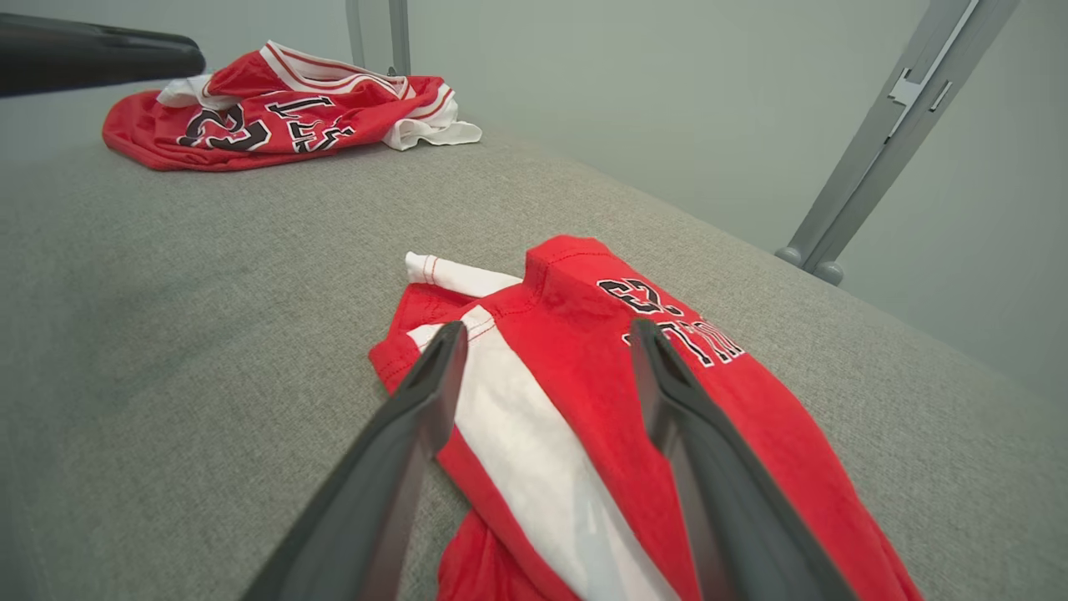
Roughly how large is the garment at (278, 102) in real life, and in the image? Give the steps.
Physical size ≈ 31.6 cm
Edge pixels: (104, 123), (444, 83)
Size in pixels = √((444 - 104)² + (123 - 83)²) = 342 px
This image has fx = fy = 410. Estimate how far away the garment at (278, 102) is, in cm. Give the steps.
Depth = focal length · physical size / size in pixels = 410 · 31.6 / 342 = 37.9 cm
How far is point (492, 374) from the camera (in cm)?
16.6
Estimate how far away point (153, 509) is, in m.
0.160
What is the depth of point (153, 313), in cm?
22.4
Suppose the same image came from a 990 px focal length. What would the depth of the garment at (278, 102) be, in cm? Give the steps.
Depth = focal length · physical size / size in pixels = 990 · 31.6 / 342 = 91.5 cm
